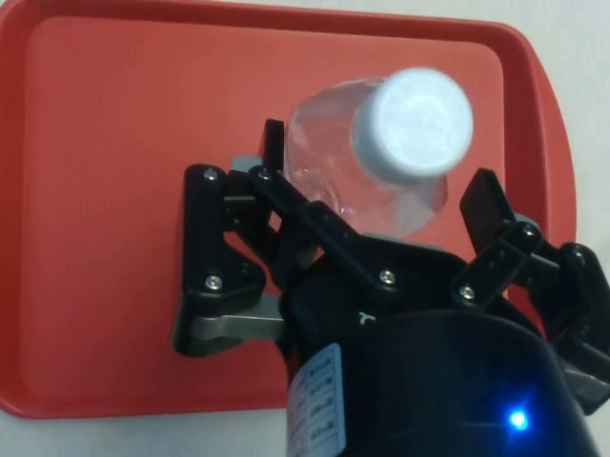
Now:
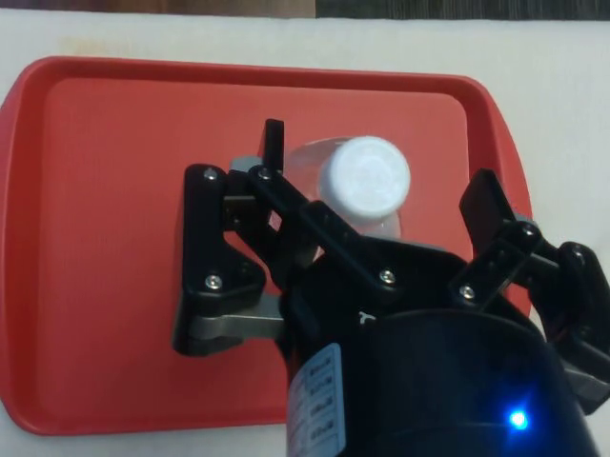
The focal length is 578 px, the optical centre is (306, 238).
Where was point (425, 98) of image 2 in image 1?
[458, 49]
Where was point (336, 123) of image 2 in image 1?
[357, 75]
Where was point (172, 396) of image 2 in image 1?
[171, 377]
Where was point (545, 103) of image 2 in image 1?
[590, 58]
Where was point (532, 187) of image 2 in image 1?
[572, 152]
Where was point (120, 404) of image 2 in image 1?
[113, 385]
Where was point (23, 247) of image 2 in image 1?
[3, 208]
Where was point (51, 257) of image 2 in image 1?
[35, 221]
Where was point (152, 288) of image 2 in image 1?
[148, 258]
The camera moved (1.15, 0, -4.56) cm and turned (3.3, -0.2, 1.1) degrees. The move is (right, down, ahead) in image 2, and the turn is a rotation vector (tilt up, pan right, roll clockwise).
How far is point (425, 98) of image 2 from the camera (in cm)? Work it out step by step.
Same point in image 1: (458, 49)
Lens distortion: small
Without the rotation = (458, 49) rotated by (-3.3, 0.2, -1.1) degrees = (454, 82)
Disparity in x = 454 - 425 = 29 px
Pixels from centre = 454 - 306 = 148 px
Depth = (focal length * move right - pixels from centre * move ahead) / disparity = (578 * 1.15 - 148 * (-4.56)) / 29 = (664.7 - (-674.88)) / 29 = 1339.58 / 29 = 46.2 cm
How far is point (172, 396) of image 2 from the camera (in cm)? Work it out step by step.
Same point in image 1: (171, 377)
Lens distortion: small
Without the rotation = (171, 377) rotated by (-3.3, 0.2, -1.1) degrees = (174, 415)
Disparity in y = 415 - 396 = 19 px
Pixels from centre = 415 - 238 = 177 px
Depth = (focal length * move down - pixels from centre * move ahead) / disparity = (578 * 0 - 177 * (-4.56)) / 19 = (0 - (-807.12)) / 19 = 807.12 / 19 = 42.5 cm
